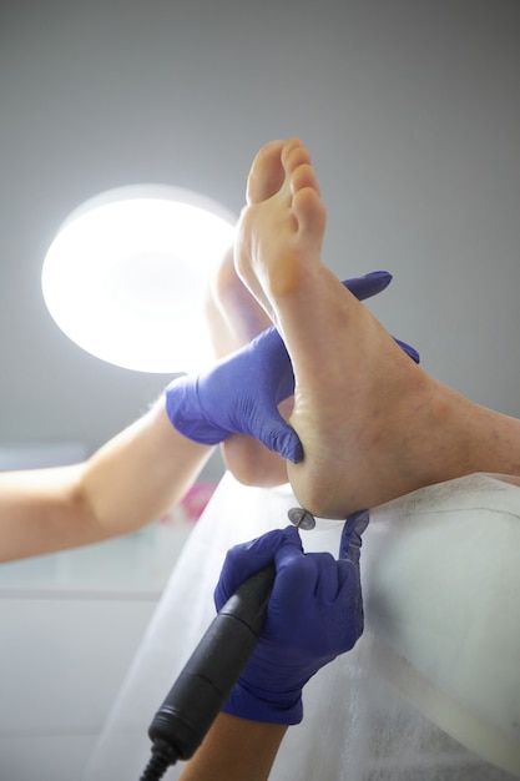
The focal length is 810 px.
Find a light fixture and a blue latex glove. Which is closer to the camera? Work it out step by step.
Light fixture: pixel (139, 275), depth ≈ 73.2 cm
Blue latex glove: pixel (250, 388), depth ≈ 54.1 cm
Depths: 54.1 < 73.2
Closer: blue latex glove
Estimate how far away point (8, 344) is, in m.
0.833
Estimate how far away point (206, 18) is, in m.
0.658
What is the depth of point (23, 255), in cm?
76.4
